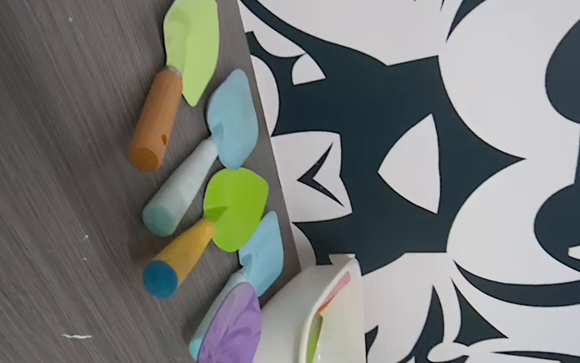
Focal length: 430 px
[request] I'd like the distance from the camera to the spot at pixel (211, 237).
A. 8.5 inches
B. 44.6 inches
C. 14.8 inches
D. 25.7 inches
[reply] C. 14.8 inches
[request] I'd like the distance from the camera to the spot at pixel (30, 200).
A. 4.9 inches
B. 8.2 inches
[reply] B. 8.2 inches
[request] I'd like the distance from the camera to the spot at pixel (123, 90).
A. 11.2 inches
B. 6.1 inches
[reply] A. 11.2 inches
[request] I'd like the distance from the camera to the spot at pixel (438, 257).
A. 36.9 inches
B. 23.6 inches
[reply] B. 23.6 inches
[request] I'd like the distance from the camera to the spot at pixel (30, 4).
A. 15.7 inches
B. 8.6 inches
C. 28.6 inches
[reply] B. 8.6 inches
